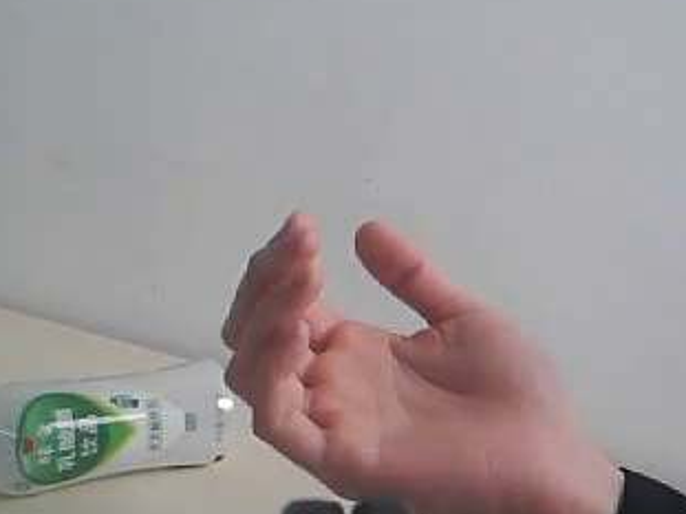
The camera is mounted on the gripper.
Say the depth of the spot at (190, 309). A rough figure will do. 0.80 m
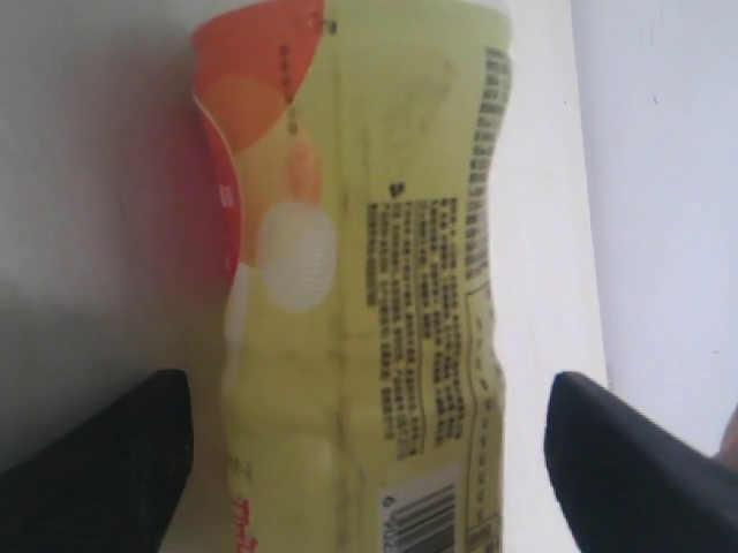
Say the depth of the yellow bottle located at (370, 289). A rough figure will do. 0.10 m
